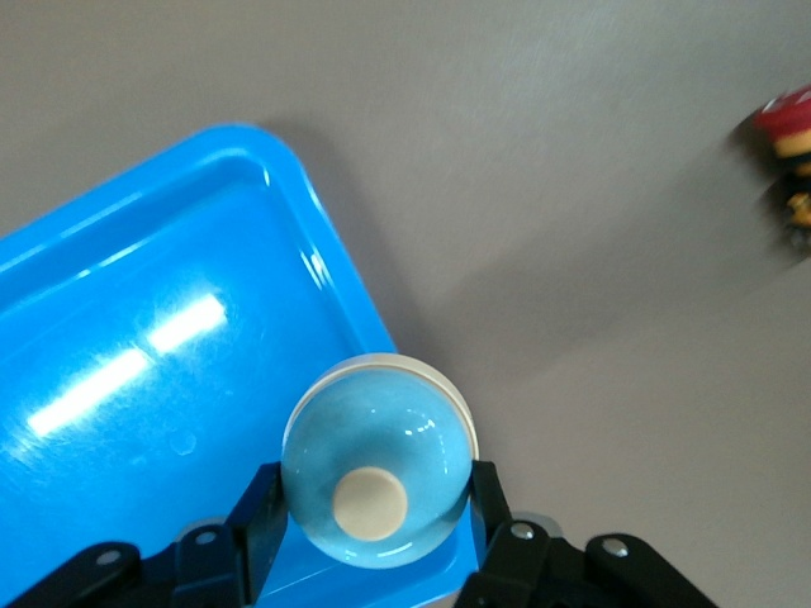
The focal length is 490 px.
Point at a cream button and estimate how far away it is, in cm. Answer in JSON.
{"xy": [374, 471], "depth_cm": 12.3}
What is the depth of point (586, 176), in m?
0.255
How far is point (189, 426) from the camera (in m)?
0.277
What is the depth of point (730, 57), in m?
0.244
